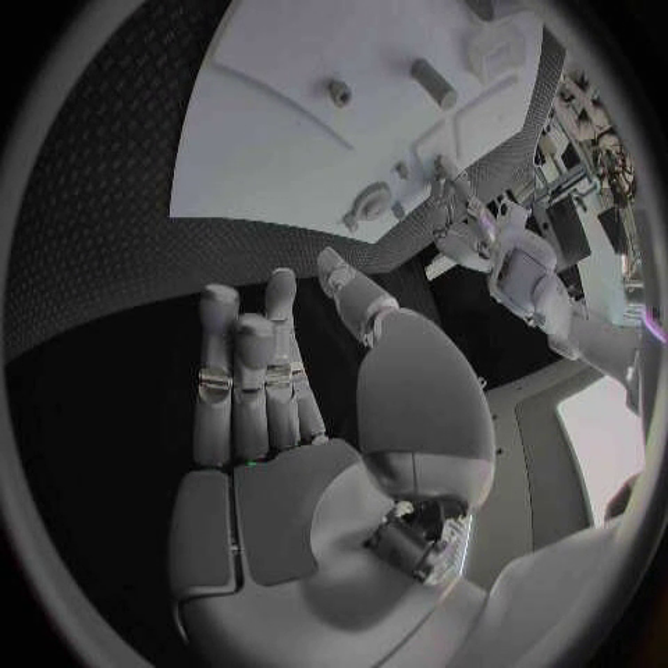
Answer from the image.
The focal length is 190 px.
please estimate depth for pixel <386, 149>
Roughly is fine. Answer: 0.17m
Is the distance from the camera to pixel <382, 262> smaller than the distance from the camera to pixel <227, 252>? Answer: no
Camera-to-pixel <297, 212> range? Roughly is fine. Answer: 0.21m
